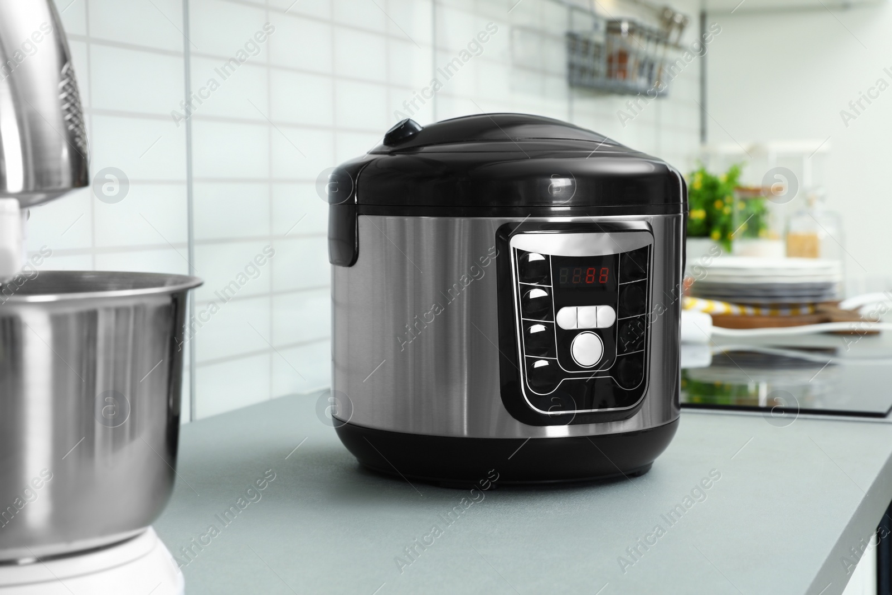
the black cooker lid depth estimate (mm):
1092
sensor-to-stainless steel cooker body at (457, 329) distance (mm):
1103
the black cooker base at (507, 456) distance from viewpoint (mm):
1102
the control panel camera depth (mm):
1110
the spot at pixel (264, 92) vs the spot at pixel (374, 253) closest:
spot at pixel (374, 253)
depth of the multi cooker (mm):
1097
